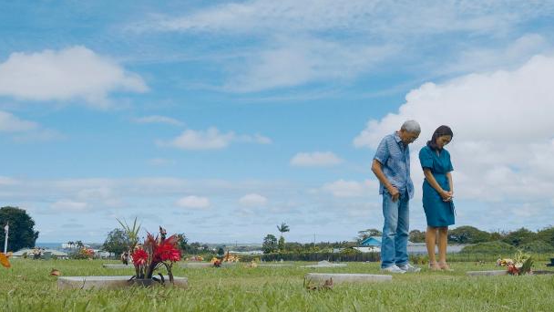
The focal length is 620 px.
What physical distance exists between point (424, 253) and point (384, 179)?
32.4 feet

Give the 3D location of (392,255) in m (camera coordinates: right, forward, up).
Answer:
(1.55, 8.39, -1.34)

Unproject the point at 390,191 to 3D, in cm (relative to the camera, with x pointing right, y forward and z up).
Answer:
(154, 845, -48)

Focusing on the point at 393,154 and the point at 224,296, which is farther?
the point at 393,154

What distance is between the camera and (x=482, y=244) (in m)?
18.9

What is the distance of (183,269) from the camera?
8.61 metres

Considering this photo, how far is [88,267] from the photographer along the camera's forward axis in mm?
9868

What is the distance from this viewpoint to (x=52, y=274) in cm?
702

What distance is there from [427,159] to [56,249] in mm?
26473

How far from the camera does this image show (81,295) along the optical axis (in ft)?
12.7

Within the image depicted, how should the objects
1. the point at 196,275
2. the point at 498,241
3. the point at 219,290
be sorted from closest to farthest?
the point at 219,290
the point at 196,275
the point at 498,241

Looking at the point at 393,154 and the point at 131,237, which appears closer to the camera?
the point at 131,237

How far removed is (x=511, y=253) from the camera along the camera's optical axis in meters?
16.4

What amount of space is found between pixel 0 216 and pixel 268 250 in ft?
122

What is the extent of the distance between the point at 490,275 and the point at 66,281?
4809 mm

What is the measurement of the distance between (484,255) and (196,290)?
13741mm

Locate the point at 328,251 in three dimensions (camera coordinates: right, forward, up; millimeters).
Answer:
(1776, 21513, -3281)

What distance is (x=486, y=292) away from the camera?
4.50 meters

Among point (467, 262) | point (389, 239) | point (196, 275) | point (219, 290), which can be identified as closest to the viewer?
point (219, 290)

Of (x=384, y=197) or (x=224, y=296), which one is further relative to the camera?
(x=384, y=197)

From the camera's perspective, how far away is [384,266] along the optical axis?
332 inches

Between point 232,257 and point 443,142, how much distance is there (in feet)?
27.4

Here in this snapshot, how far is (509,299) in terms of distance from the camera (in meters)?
4.19
